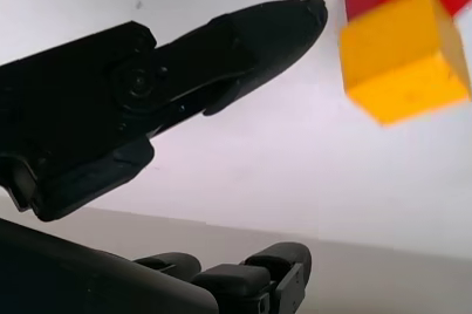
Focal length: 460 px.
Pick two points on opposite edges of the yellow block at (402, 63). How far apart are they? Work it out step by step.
Real size ≈ 6.3 cm
Edges: (384, 4), (418, 113)
Size in pixels = sqrt((418 - 384)^2 + (113 - 4)^2) = 114 px
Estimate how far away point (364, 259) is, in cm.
96.5
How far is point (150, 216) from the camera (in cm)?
79.9
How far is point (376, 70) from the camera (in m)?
0.24
